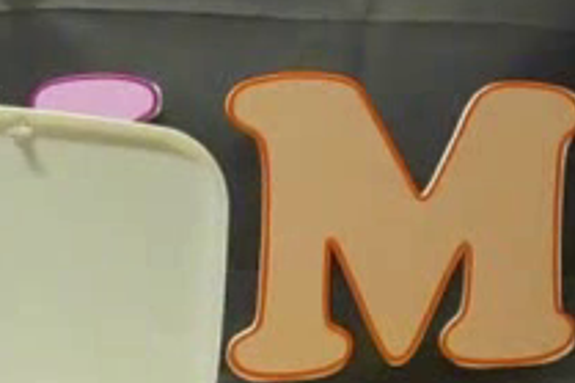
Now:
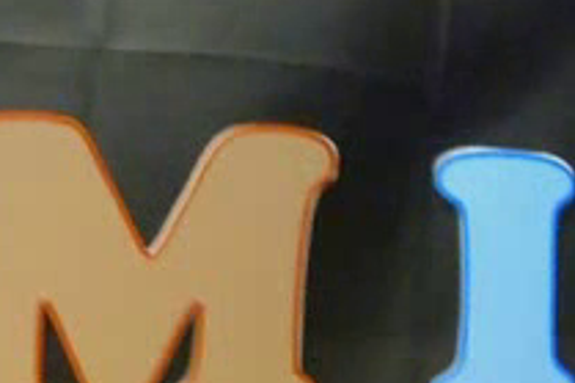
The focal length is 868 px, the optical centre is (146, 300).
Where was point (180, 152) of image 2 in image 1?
[444, 107]
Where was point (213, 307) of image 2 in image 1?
[480, 247]
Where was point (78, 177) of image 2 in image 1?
[357, 130]
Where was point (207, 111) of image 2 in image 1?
[466, 71]
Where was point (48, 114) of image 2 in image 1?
[326, 74]
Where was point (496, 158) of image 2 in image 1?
out of view
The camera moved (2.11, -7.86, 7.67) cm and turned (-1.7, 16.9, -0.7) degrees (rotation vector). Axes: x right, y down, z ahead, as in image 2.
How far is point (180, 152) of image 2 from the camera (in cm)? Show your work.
Same point in image 1: (444, 107)
Lens distortion: too large to triangulate
Estimated depth: about 69.8 cm
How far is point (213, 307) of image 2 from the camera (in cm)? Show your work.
Same point in image 1: (480, 247)
Lens distortion: too large to triangulate
Estimated depth: about 70.8 cm
